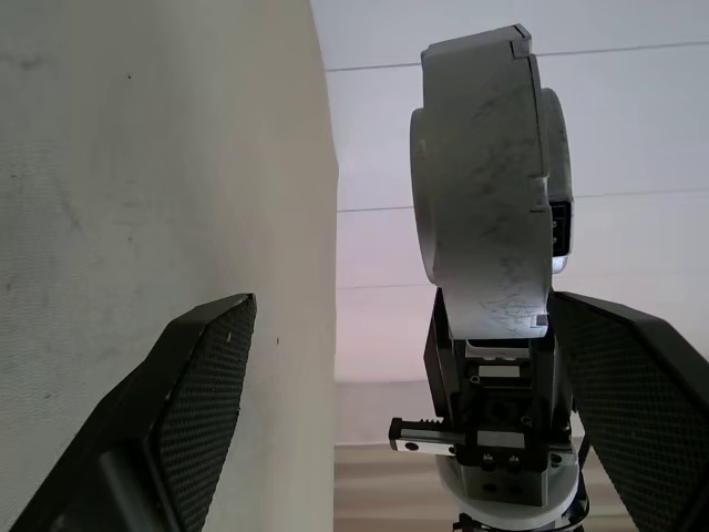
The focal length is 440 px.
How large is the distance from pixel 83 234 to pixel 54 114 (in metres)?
0.034

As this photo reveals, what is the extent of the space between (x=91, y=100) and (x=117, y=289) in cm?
6.1

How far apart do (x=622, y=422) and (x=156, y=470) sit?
0.075 m

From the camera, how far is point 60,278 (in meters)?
0.119

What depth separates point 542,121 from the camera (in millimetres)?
89

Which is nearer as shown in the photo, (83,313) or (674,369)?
(674,369)

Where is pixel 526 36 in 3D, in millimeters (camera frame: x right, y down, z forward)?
(38, -52, 94)

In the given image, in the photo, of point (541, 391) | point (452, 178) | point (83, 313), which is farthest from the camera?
point (541, 391)

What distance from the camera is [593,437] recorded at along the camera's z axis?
0.086 m

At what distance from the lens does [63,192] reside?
0.399ft

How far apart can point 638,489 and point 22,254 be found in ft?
0.459

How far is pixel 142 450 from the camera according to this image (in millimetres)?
57

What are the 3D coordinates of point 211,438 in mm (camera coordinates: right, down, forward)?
(-25, 30, 77)

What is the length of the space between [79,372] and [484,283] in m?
0.114

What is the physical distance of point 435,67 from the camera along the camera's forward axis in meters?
0.098

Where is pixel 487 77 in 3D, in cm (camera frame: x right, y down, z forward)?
(2.9, -4.2, 9.3)

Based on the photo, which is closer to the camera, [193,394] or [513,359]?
[193,394]

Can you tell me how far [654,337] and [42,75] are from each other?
155 mm

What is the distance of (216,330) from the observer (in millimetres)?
78

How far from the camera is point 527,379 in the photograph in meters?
0.158

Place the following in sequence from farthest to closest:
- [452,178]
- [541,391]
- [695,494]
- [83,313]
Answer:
1. [541,391]
2. [83,313]
3. [452,178]
4. [695,494]

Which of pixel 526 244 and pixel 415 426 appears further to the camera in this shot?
pixel 415 426

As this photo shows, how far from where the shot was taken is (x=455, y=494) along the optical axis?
0.187 meters
